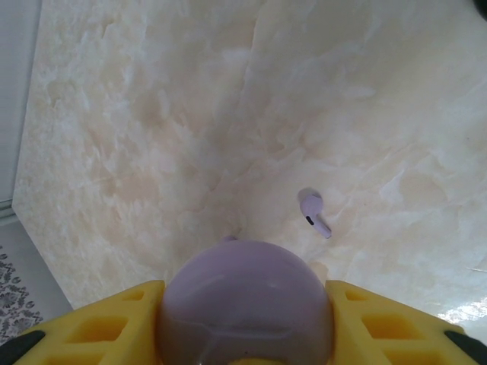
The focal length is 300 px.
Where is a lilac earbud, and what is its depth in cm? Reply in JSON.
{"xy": [312, 204], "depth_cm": 21.0}
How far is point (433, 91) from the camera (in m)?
0.158
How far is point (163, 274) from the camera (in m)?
0.357
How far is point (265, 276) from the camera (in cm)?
7.1
